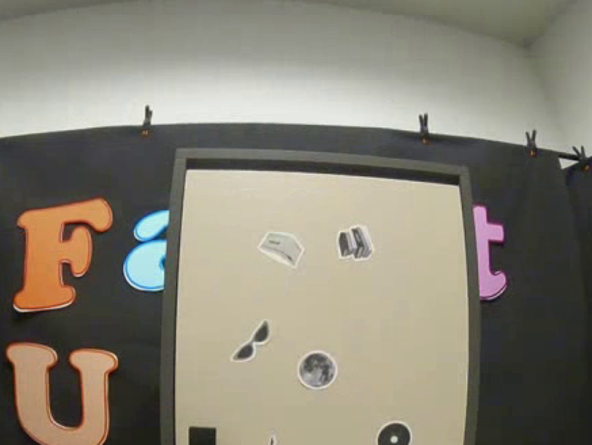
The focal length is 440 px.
1. From the camera, how far is the shoe cabinet at (324, 342) in meters? Format: JSON
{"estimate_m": 0.473}
2. Any idea how far the shoe cabinet at (324, 342) is from point (109, 261) in meters? Format: JSON
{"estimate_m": 0.715}
3. Find the distance between point (41, 78) and point (174, 343). (in meters) Format: JSON
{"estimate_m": 1.800}
4. Need depth of point (174, 343) from the camera. (in meters) Format: JSON
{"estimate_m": 0.458}
